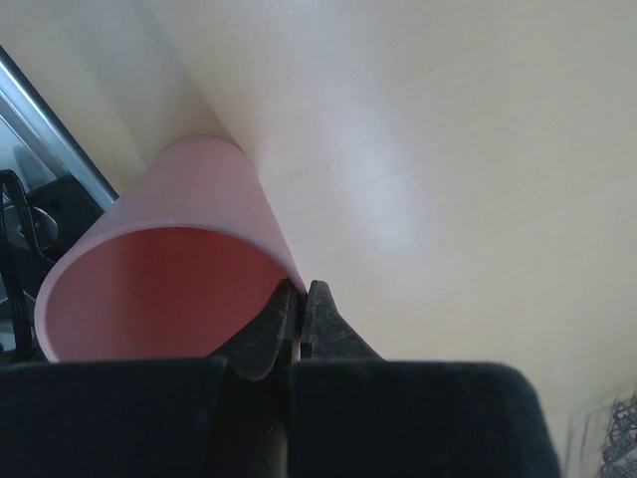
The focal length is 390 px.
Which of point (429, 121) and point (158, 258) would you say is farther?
point (429, 121)

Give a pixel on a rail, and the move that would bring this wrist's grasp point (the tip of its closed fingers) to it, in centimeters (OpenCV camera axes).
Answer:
(60,139), offset (-13.2, -7.2, 5.4)

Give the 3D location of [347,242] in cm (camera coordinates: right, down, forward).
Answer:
(1.9, -0.2, 27.9)

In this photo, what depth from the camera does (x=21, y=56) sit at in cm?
18.1

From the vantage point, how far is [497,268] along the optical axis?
1.070ft

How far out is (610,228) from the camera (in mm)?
327

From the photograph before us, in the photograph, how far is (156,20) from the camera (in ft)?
0.60

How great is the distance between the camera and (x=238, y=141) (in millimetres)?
223

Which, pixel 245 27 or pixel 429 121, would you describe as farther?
pixel 429 121

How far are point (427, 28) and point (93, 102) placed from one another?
7.09 inches

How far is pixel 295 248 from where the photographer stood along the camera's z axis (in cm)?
27.3

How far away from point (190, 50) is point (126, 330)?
5.42 inches

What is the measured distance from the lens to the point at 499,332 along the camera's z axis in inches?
14.84

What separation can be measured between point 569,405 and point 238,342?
1.859 ft

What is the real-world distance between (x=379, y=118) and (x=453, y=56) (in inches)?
2.08

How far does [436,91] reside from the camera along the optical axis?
0.755 ft

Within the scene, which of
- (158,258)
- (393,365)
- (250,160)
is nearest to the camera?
(393,365)

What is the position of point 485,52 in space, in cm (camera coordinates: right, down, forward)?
(9.5, -11.1, 22.3)
